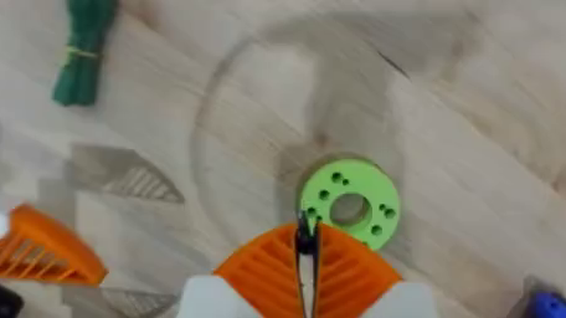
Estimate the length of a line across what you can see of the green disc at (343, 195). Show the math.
Actual size ≈ 8.8 cm
Opposite edges: (305, 181), (399, 216)
Size in the image = √((399 - 305)² + (216 - 181)²) = 100 px
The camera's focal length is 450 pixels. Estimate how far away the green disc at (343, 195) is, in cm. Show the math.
Distance = focal length · actual size / size in the image = 450 · 8.8 / 100 = 39.6 cm
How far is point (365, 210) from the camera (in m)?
0.41
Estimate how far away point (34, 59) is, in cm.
37.1
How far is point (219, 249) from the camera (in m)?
0.43
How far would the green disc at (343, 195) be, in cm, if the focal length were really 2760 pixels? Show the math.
Distance = focal length · actual size / size in the image = 2760 · 8.8 / 100 = 242.9 cm
